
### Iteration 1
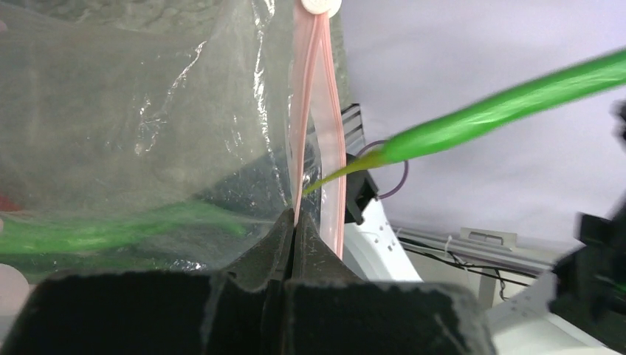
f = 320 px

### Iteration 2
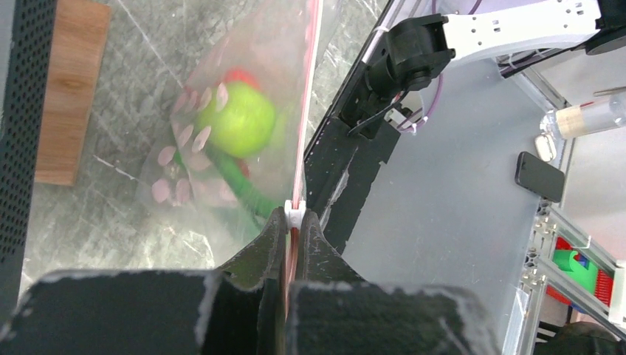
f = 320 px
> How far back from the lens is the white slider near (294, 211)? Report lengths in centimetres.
13.4
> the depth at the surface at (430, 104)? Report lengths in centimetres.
59.5
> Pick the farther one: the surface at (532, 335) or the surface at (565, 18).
surface at (532, 335)
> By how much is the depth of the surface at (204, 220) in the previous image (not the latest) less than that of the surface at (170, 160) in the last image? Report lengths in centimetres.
6.4
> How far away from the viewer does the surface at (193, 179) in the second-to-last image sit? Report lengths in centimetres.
33.8
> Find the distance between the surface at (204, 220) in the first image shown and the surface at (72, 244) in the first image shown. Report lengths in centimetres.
11.6
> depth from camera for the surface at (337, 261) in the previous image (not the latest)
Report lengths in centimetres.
8.6
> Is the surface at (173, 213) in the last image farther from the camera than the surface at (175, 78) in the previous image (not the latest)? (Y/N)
Y
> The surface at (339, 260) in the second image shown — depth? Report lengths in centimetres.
8.8
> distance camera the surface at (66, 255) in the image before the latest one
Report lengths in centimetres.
24.6
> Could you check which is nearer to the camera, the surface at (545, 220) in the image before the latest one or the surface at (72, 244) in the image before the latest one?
surface at (72, 244) in the image before the latest one
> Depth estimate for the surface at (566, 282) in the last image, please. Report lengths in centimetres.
65.5
